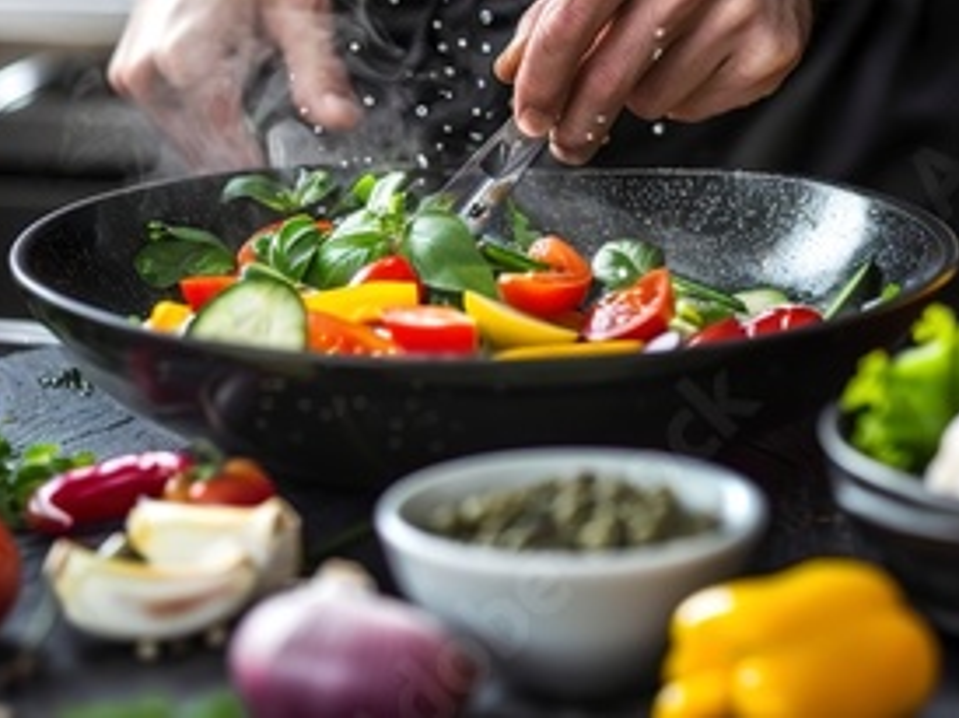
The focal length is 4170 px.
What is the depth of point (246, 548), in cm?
127.7
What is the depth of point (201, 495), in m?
1.321
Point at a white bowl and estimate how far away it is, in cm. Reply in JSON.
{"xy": [565, 586], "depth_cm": 119.0}
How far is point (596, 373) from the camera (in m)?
1.331
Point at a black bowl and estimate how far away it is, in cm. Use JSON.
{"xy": [495, 394], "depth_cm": 132.9}
